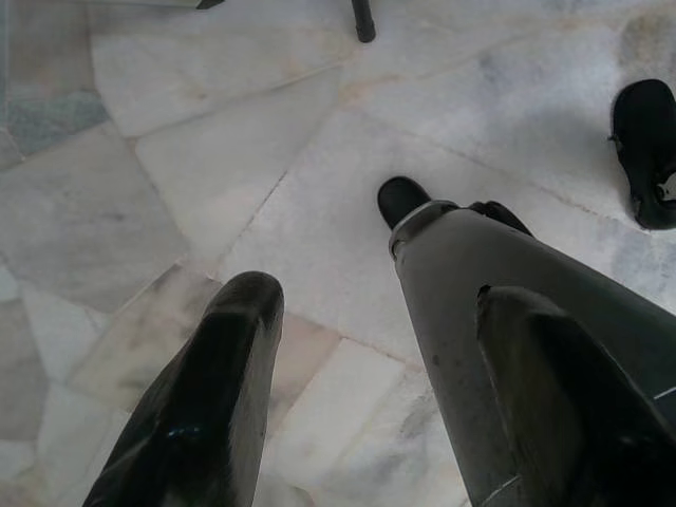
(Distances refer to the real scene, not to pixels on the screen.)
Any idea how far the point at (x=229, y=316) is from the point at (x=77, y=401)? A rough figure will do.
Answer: 89 cm
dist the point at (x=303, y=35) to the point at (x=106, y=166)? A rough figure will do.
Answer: 36 cm
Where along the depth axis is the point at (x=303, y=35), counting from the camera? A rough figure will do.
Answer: 58 cm
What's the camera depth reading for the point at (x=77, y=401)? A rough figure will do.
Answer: 78 cm
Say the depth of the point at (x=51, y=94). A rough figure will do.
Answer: 64 cm
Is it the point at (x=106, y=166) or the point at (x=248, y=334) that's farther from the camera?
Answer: the point at (x=106, y=166)
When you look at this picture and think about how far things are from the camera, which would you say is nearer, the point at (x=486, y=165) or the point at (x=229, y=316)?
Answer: the point at (x=229, y=316)
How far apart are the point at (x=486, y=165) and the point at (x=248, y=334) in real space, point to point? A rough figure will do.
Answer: 60 cm
